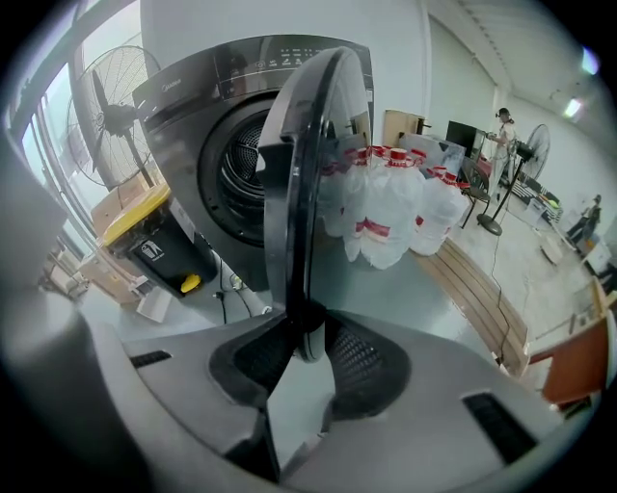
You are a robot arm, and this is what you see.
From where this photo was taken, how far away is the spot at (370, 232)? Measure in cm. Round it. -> Somewhere near 62 cm.
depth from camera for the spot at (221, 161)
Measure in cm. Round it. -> I'd estimate 31 cm.
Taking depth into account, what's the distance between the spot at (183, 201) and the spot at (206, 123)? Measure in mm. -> Best guess: 211 mm.
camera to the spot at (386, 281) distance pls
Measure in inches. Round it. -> The camera is 26 in from the spot at (386, 281).
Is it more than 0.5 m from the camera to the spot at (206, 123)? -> no
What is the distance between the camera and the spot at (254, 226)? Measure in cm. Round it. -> Maybe 50 cm.
